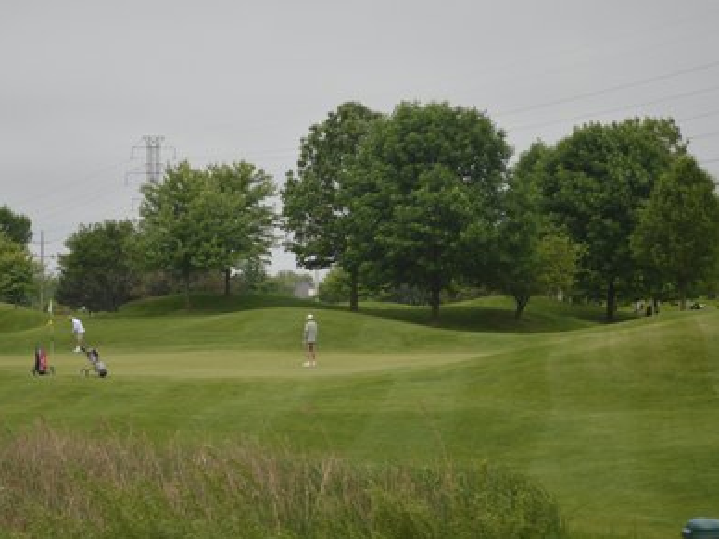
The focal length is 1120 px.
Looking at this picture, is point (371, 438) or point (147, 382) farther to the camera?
point (147, 382)

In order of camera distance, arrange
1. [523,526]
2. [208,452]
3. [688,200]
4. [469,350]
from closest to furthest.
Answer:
[523,526] < [208,452] < [469,350] < [688,200]

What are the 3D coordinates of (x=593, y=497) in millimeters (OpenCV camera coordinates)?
(3573, 3485, 17414)

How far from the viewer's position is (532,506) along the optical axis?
46.6 ft

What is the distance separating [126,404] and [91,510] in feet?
40.4

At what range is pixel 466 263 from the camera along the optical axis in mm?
71034

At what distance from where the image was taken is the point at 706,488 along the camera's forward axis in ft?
56.5

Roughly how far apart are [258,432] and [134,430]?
267cm

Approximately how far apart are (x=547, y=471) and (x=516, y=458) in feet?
4.25

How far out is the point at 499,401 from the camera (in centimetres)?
2589

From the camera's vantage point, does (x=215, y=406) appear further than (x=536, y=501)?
Yes

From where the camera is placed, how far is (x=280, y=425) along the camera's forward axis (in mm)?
23580

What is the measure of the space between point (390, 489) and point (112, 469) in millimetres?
4291

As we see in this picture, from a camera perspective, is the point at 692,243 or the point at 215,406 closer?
the point at 215,406

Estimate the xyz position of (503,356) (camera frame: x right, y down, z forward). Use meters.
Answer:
(3.88, 2.36, 30.74)

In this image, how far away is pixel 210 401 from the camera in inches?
1045

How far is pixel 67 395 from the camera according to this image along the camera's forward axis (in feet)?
92.4

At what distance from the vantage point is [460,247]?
69.5 m

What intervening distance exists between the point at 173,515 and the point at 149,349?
43.8 metres

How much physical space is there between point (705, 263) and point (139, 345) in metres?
35.7

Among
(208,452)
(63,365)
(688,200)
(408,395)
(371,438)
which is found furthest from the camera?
(688,200)

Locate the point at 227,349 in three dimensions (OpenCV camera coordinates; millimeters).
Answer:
(-6369, 3835, 53587)

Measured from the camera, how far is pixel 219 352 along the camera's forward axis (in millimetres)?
49556
